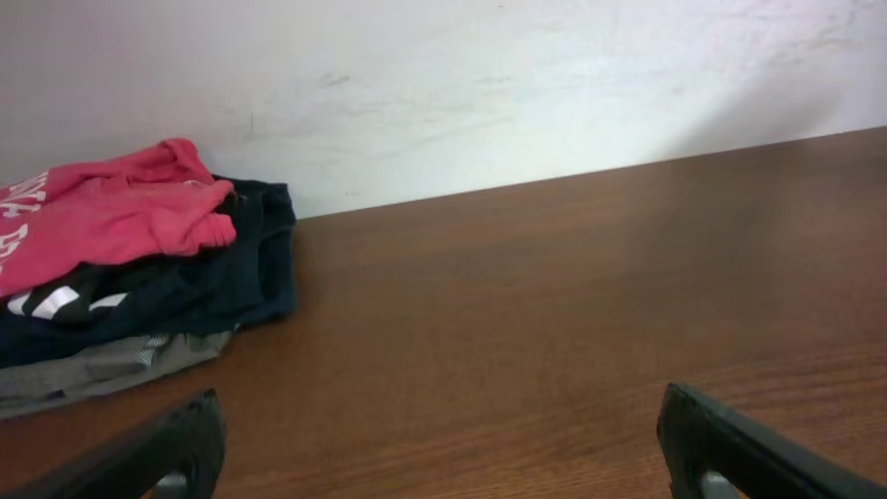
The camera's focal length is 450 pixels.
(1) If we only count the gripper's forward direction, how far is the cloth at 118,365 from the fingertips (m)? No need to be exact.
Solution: 0.20 metres
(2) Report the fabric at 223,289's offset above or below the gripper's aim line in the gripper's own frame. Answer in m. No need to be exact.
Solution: down 0.12 metres
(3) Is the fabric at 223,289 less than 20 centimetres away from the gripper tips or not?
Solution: no
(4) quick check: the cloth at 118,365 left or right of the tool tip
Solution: left
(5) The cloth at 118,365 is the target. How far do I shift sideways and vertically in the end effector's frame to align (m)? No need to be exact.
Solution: left 0.26 metres, down 0.16 metres
